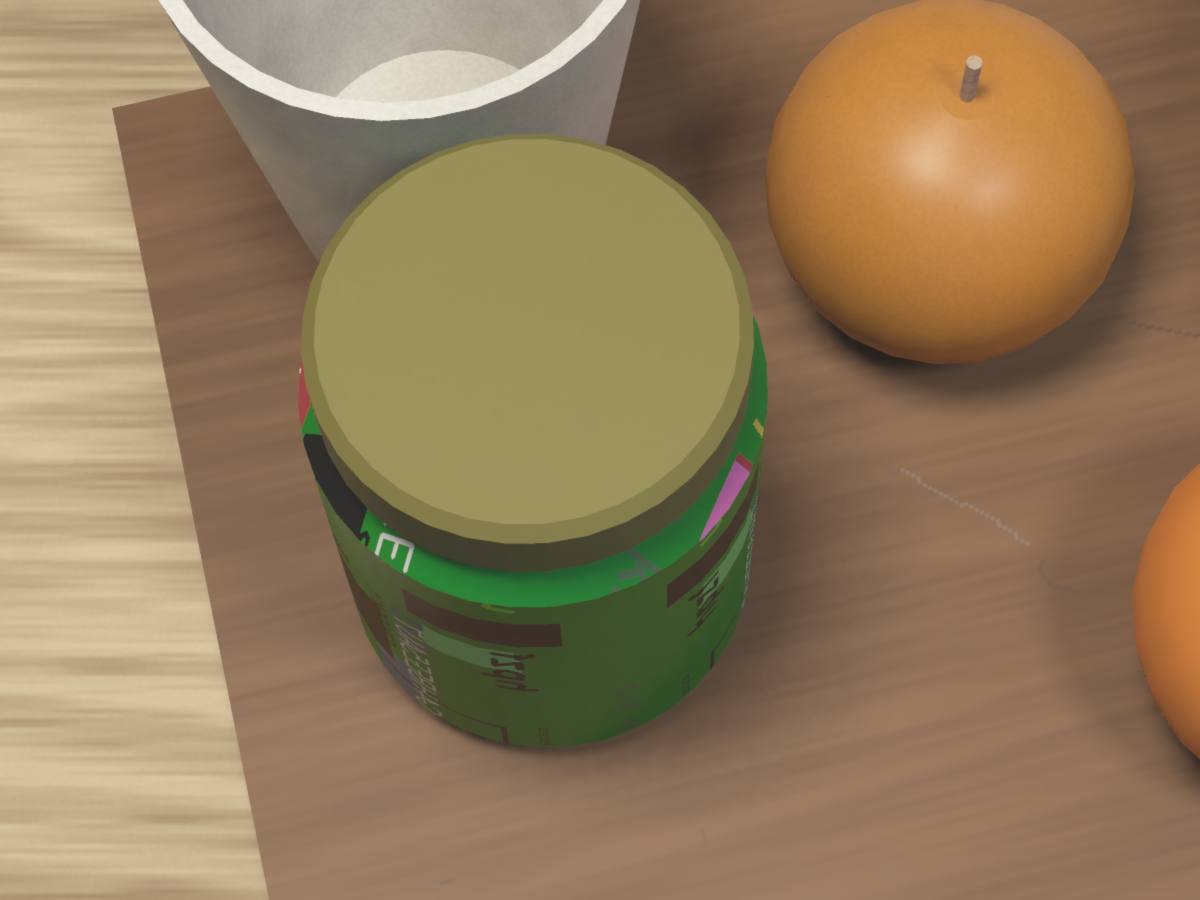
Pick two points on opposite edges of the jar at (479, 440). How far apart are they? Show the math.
Actual size ≈ 6.6 cm
Edge pixels: (303, 440), (763, 440)
Apparent size = 763 − 303 = 460 px
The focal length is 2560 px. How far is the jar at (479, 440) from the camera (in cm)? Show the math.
Depth = focal length × actual size / apparent size = 2560 × 6.6 / 460 = 36.7 cm
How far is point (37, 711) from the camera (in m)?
0.433
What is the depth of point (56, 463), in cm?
45.0
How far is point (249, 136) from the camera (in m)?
0.405
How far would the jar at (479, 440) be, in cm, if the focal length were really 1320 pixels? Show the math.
Depth = focal length × actual size / apparent size = 1320 × 6.6 / 460 = 18.9 cm
